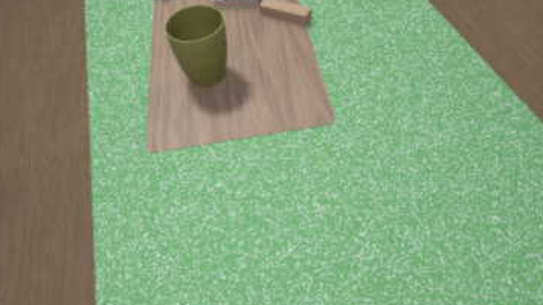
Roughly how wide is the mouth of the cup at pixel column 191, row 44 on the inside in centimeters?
7 cm

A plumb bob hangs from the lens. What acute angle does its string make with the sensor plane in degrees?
52 degrees

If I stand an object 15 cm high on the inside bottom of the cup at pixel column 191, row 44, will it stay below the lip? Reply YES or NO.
NO

